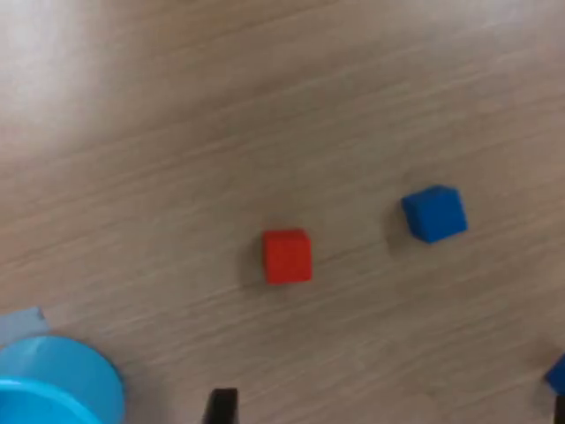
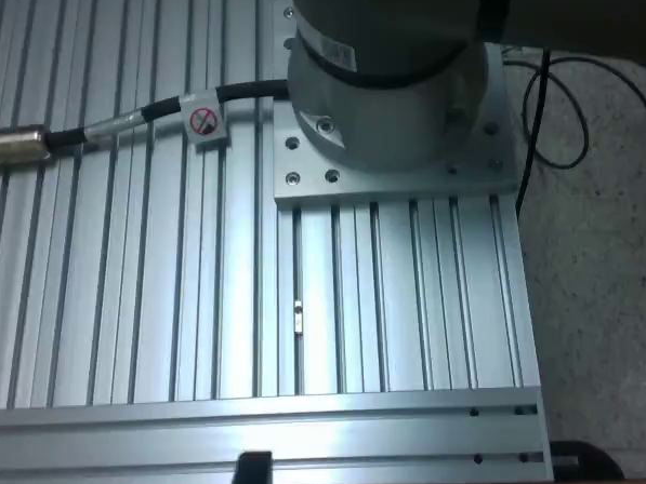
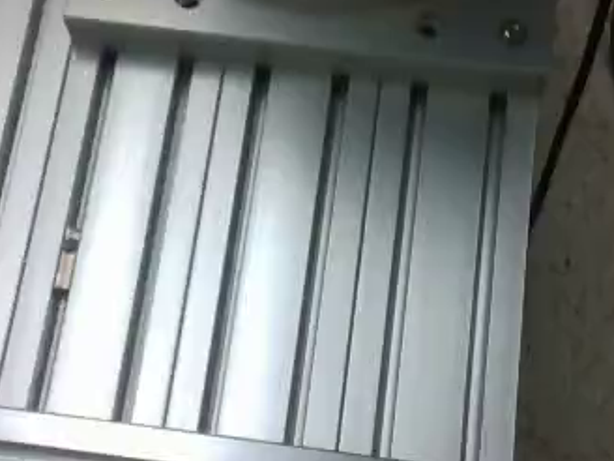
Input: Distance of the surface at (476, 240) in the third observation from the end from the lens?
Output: approx. 13.6 in
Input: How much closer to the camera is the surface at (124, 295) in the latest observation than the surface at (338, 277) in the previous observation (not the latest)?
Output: 3.4 in
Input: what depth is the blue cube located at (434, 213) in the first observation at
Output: approx. 12.3 in
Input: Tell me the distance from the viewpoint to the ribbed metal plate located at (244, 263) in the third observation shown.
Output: approx. 16.2 in
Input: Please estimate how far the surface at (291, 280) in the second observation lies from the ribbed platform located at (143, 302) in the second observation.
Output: approx. 4.5 in
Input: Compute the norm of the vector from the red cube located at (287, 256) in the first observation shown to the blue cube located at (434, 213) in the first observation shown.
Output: approx. 3.5 in
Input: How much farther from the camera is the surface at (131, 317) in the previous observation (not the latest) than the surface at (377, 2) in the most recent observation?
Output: 3.0 in
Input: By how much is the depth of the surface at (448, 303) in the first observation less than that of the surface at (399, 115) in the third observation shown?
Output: 3.3 in
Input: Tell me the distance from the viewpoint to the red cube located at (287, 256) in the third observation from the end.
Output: approx. 11.9 in
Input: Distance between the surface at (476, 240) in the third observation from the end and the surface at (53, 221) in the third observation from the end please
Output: approx. 10.1 in
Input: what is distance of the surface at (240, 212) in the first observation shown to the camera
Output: approx. 12.6 in
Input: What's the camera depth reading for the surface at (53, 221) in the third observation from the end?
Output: approx. 12.0 in
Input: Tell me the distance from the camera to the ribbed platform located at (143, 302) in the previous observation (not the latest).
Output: approx. 19.7 in
